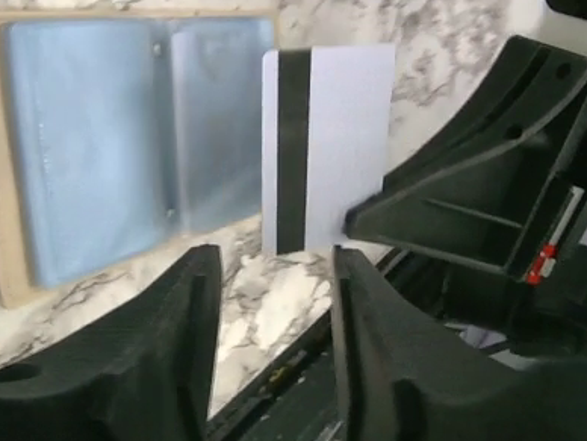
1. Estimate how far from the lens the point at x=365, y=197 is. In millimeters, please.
It's about 248 mm away.
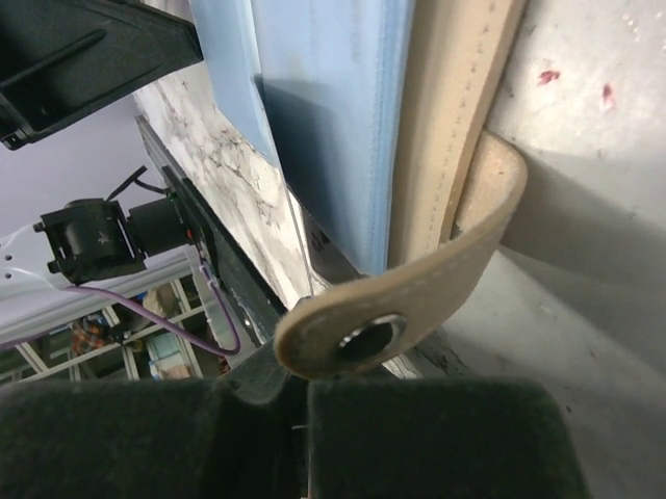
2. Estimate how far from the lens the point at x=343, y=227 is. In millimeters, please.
It's about 120 mm away.
